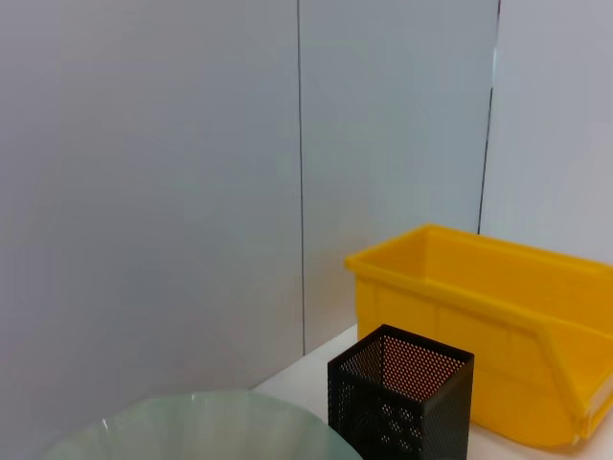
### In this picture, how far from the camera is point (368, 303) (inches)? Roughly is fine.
21 inches

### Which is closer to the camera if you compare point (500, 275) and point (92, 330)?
Point (92, 330)

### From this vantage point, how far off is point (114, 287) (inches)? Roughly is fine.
17 inches

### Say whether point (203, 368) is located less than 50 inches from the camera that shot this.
Yes

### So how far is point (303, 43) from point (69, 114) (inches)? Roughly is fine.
9 inches

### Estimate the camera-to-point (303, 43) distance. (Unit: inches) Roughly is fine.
20 inches

